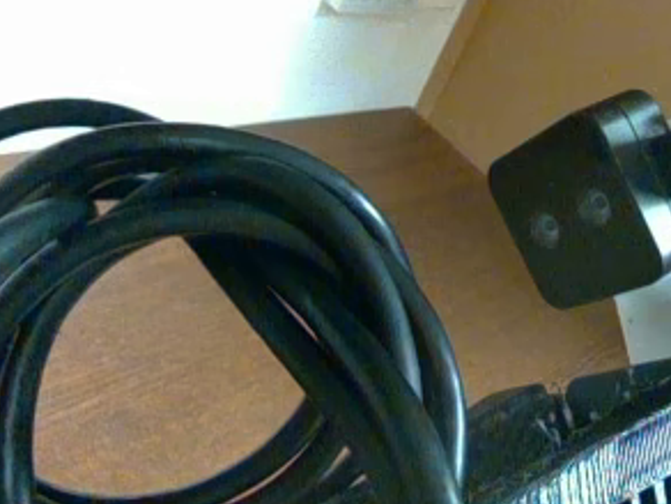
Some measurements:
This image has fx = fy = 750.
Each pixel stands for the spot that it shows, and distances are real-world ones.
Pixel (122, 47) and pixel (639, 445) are 0.607 m apart.
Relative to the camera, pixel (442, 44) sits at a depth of 0.920 m.
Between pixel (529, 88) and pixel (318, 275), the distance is 0.820 m.
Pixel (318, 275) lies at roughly 0.103 m from the camera.
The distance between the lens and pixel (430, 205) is 0.818 m.
